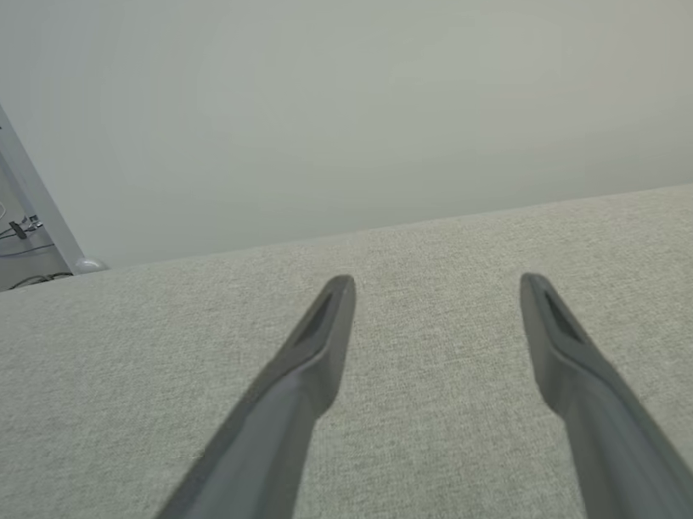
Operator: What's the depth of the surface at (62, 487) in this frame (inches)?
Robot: 6.9
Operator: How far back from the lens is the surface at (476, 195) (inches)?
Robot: 21.7
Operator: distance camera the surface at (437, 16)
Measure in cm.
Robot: 43.4
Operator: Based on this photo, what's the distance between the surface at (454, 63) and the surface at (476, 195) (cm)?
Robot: 17.4
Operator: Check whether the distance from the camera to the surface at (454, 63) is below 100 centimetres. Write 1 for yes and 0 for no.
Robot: 1
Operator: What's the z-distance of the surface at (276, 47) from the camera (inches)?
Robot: 18.1
